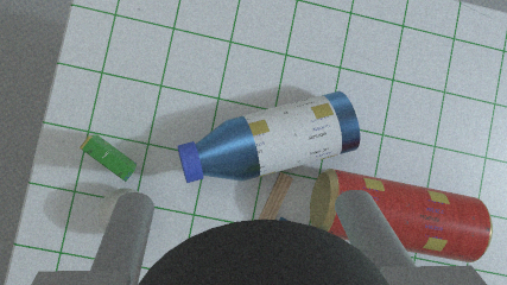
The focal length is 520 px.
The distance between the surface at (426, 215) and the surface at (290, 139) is 12.1 centimeters.
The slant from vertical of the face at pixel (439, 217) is 76°.
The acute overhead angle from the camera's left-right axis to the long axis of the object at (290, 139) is 14°.
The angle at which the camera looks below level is 78°.
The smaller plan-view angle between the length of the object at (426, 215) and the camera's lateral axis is 11°.
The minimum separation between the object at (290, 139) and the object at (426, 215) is 0.9 centimeters.
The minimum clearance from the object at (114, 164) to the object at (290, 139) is 3.4 centimeters.
